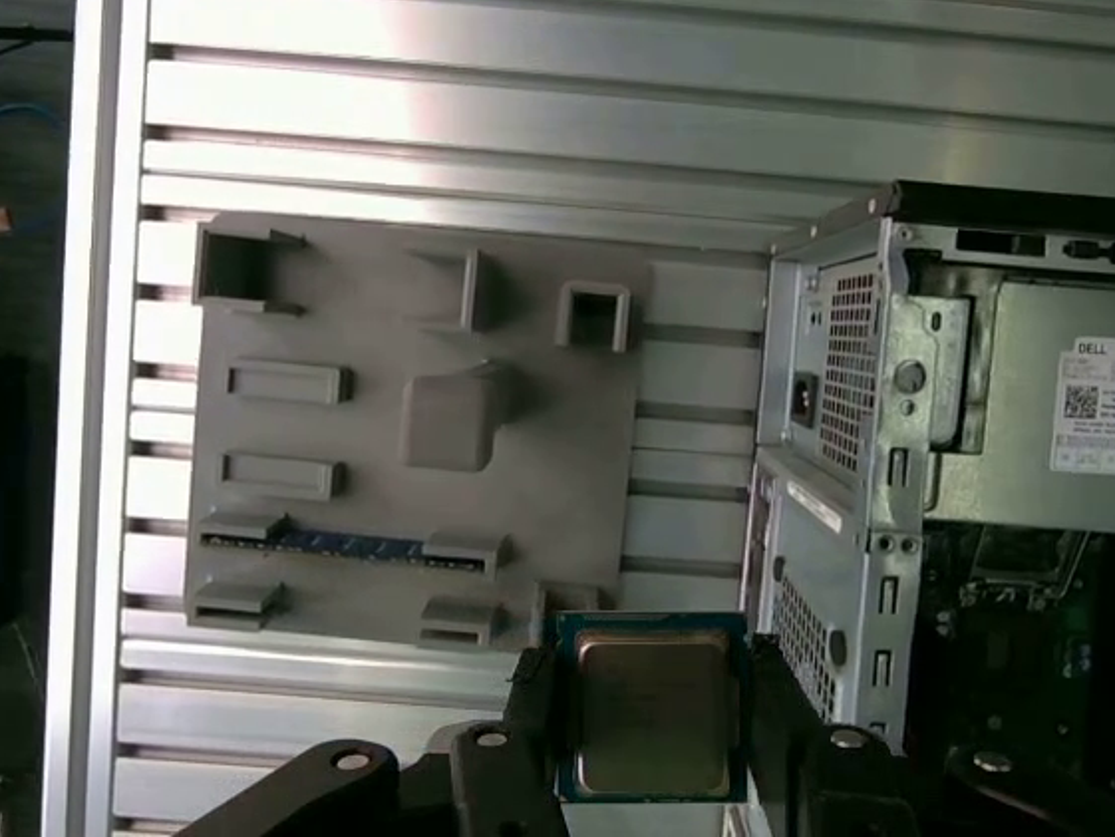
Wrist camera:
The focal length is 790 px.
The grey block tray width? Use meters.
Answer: Approximately 0.217 m.
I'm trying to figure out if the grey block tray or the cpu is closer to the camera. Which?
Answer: The cpu.
